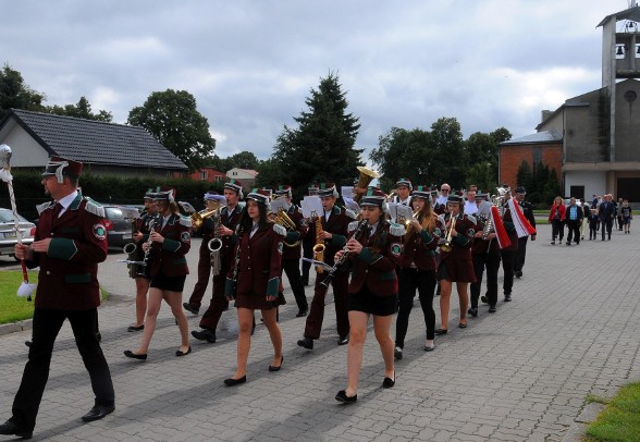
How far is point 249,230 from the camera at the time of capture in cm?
712

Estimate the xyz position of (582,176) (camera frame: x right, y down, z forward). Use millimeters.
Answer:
(28083, -4711, 69778)

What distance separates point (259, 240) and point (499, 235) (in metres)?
5.40

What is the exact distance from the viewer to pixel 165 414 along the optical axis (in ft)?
19.0

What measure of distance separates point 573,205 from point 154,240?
22.6m

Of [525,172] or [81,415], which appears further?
[525,172]

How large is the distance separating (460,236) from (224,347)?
369cm

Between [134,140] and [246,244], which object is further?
[134,140]

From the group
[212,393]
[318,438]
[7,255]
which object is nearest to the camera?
[318,438]

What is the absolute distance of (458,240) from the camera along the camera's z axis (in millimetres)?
9380

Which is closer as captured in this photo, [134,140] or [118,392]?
[118,392]

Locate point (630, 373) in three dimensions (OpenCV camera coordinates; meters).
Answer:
(3.34, 1.64, 7.03)

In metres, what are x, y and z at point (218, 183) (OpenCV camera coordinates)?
(-5.90, -2.18, 37.66)

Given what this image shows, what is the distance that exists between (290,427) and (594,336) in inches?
209

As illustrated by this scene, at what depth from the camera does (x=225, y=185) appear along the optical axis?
8807mm

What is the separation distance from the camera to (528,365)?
24.5ft

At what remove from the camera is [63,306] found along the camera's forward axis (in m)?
5.29

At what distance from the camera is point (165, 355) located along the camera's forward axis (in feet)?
26.3

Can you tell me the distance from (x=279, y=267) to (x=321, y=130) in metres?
27.2

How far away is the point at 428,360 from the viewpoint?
7.78m

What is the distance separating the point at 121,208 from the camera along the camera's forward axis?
2190 cm

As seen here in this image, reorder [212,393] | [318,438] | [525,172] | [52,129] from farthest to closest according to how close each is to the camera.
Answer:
[525,172] > [52,129] > [212,393] > [318,438]

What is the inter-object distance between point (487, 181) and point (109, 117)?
44108 millimetres
